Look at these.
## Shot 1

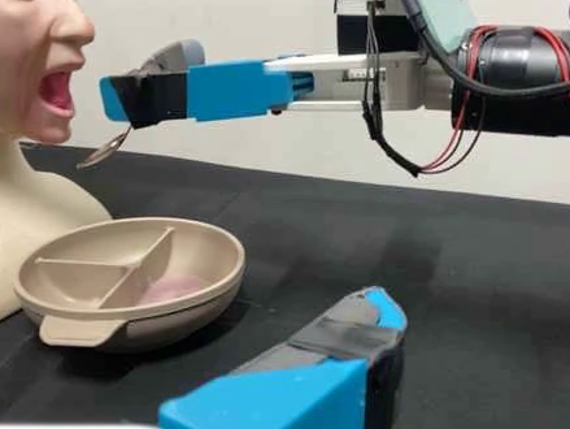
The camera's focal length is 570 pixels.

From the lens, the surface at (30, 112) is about 47.3cm away.
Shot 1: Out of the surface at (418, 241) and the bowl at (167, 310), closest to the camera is the bowl at (167, 310).
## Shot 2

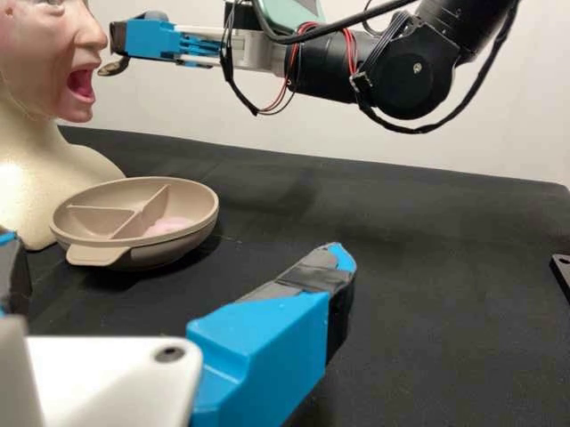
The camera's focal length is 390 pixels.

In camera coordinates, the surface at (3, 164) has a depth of 45.1cm.
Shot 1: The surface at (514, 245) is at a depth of 59.0cm.
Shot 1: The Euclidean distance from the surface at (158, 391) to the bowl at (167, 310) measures 5.9cm.
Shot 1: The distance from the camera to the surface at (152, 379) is 41.2cm.
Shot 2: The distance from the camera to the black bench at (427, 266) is 44.0cm.
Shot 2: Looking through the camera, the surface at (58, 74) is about 41.5cm away.
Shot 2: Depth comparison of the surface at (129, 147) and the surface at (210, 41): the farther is the surface at (129, 147).
